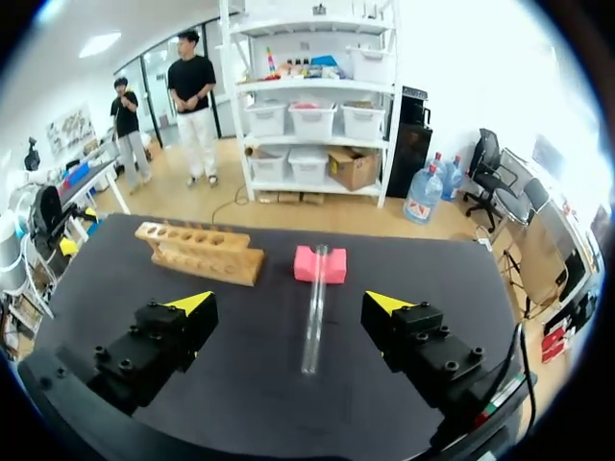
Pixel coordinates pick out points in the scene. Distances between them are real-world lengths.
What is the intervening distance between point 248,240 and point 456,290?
14.84 inches

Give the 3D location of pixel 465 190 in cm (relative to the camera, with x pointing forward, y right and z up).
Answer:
(172.0, 199.1, 38.1)

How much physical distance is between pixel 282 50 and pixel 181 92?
981 millimetres

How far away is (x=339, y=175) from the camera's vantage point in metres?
1.56

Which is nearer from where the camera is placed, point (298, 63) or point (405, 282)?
point (405, 282)

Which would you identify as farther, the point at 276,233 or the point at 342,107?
the point at 342,107

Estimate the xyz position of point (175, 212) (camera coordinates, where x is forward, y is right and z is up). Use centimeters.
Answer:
(178.7, -119.7, 10.6)

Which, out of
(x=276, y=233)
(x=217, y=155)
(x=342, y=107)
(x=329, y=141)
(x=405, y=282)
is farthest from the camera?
(x=217, y=155)

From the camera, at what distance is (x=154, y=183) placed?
7.631 ft

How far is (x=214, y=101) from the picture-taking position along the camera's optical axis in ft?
9.34

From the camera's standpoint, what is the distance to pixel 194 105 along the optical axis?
1.46 metres

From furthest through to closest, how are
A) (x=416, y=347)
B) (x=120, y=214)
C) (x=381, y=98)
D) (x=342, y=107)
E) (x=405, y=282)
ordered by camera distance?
(x=381, y=98) > (x=342, y=107) > (x=120, y=214) > (x=405, y=282) > (x=416, y=347)

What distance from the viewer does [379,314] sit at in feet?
0.27

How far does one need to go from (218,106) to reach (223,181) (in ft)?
6.01

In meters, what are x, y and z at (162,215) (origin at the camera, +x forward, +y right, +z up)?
(1.773, -1.356, 0.079)

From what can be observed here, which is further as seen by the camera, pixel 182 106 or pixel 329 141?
pixel 182 106

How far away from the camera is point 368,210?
1.61m

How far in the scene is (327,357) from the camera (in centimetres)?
22.5

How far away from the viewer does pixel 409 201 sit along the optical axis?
145.7 centimetres

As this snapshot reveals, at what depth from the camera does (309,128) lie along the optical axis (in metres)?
1.22

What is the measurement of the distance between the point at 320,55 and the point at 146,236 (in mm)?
1800

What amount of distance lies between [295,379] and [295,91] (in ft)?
6.21

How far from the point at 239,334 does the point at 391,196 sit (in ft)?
5.91
